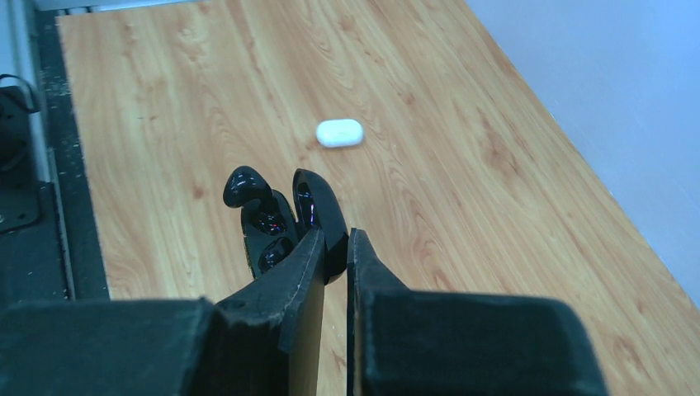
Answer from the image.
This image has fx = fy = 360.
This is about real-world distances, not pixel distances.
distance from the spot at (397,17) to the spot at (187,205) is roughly 50.2 cm
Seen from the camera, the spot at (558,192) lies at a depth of 54.7 cm.
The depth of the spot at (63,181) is 42.6 cm.
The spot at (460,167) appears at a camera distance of 53.2 cm.
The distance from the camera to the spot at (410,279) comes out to 44.3 cm.
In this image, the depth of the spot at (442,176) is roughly 52.1 cm.
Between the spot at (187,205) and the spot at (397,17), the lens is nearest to the spot at (187,205).
